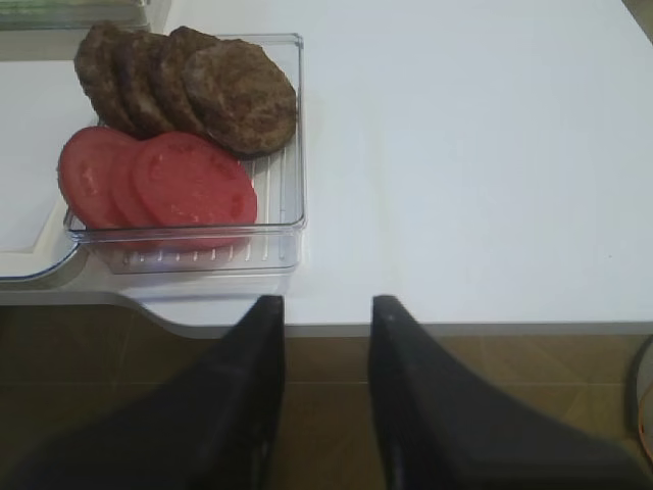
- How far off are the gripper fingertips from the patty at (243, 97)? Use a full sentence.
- The Euclidean distance from the gripper fingertips to the patty at (243, 97) is 10.6in.
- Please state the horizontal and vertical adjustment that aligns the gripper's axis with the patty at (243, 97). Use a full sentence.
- The in-plane displacement from the gripper axis to the patty at (243, 97) amounts to 2.3in to the left and 1.0in up.
